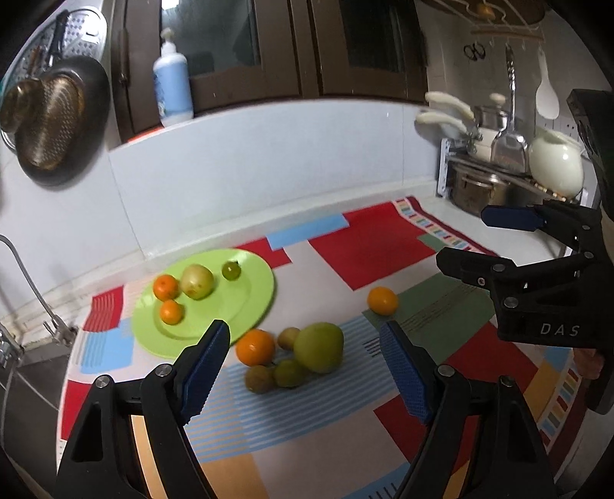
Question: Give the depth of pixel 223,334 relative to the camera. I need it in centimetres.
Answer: 10.5

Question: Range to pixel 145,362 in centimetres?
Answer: 22.6

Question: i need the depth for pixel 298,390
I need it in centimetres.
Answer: 19.8

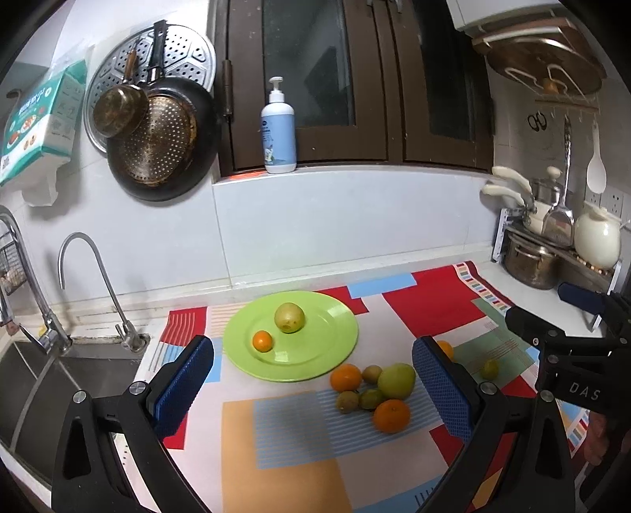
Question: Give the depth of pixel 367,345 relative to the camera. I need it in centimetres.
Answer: 36.3

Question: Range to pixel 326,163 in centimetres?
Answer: 47.0

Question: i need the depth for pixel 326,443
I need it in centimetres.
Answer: 22.0

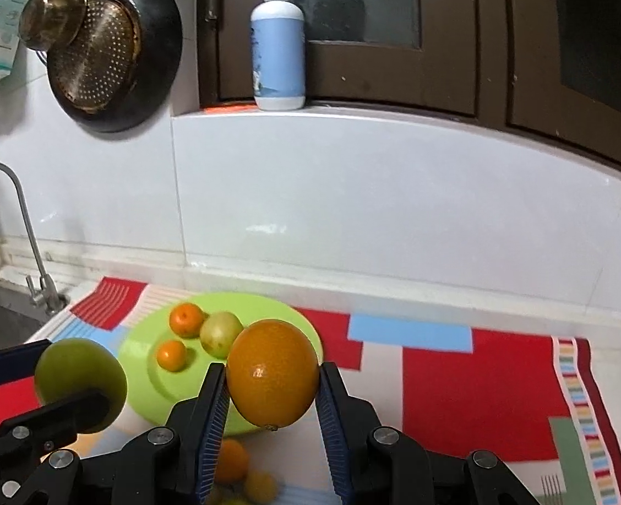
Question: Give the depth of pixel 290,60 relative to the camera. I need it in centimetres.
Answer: 33.2

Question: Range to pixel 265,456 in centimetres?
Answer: 24.3

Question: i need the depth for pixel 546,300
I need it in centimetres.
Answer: 37.8

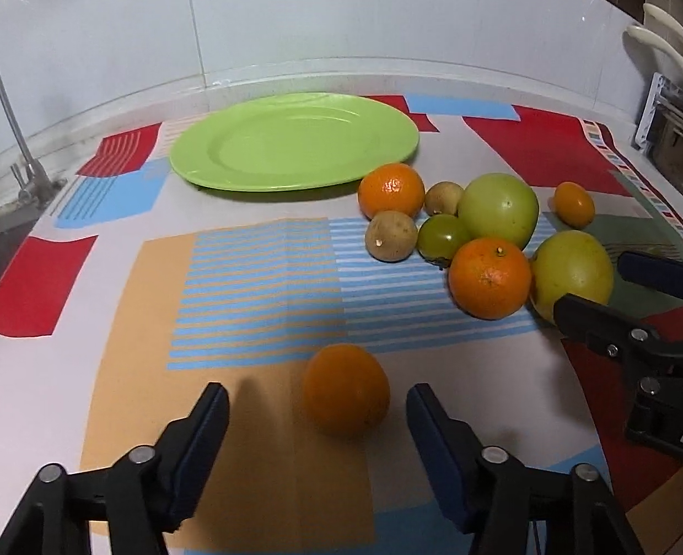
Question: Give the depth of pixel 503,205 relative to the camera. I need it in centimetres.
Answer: 16.2

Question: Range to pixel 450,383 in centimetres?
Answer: 13.6

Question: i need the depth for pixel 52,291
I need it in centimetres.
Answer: 17.0

